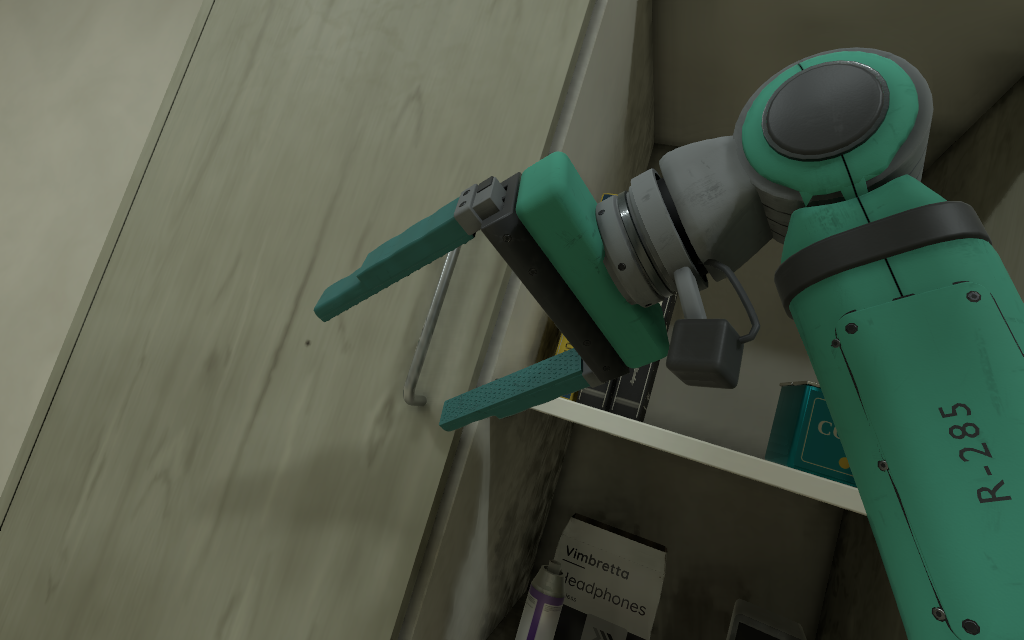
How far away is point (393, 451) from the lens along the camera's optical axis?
18.82 inches

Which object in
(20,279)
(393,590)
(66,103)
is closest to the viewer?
(393,590)

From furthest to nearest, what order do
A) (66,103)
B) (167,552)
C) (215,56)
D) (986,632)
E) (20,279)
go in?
(66,103) → (20,279) → (215,56) → (167,552) → (986,632)

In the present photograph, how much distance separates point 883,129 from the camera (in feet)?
0.674

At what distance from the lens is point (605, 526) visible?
82.7 centimetres

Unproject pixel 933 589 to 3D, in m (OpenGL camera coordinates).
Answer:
(0.136, -0.087, -0.169)

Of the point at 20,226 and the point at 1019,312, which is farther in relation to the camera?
the point at 20,226

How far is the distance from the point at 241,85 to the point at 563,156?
524 mm

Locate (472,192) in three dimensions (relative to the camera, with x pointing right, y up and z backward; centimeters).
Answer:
(-2.1, 6.8, -27.9)

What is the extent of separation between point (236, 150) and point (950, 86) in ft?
3.063

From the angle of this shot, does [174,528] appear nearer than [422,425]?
No

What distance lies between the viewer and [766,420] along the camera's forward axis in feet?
3.082

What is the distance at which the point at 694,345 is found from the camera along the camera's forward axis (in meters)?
0.218

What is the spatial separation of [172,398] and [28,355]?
53.26 inches

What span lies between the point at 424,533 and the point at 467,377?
14.0 cm

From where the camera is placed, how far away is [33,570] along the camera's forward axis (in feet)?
1.837

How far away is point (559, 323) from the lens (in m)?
0.299

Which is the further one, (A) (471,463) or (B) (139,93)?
(B) (139,93)

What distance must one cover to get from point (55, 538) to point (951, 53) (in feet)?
3.931

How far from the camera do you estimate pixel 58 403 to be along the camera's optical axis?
597 mm

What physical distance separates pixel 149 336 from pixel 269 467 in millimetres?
220

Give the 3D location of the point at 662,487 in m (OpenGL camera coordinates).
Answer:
(0.276, -0.307, -0.963)

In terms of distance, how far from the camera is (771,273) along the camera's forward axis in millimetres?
986
